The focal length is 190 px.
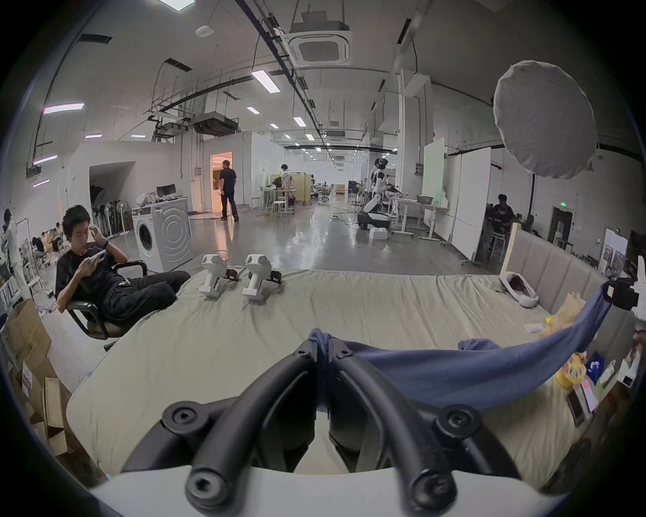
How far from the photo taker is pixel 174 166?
15.904ft

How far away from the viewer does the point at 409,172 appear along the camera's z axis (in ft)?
16.080

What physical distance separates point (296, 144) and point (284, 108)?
1537 millimetres

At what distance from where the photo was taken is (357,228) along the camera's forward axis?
4.157 meters

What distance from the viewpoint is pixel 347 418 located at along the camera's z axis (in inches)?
2.68

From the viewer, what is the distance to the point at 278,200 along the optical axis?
5188mm

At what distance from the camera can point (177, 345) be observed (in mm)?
463

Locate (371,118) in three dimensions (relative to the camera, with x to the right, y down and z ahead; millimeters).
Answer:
(1783, -5203, 5696)

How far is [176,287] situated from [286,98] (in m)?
6.888

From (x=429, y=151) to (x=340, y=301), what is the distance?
174.01 inches

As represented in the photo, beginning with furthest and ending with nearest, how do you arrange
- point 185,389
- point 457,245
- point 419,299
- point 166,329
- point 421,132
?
point 421,132 > point 457,245 > point 419,299 > point 166,329 > point 185,389

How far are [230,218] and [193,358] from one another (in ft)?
17.482

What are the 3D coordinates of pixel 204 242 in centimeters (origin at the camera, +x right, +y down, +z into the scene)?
(-214.9, -31.0, 304.5)

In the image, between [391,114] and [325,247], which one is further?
[391,114]

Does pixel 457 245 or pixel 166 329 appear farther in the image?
pixel 457 245

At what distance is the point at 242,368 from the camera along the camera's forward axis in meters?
0.437

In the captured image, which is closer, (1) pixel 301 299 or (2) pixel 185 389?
(2) pixel 185 389

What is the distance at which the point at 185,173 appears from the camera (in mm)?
5189

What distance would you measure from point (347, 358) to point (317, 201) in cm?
685.7

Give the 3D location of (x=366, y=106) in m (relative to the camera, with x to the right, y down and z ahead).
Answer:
(1.582, -5.538, 5.340)

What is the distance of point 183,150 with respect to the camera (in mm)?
4854

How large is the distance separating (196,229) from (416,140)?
6.581 metres

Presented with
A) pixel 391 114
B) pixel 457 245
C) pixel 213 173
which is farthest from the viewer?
pixel 213 173
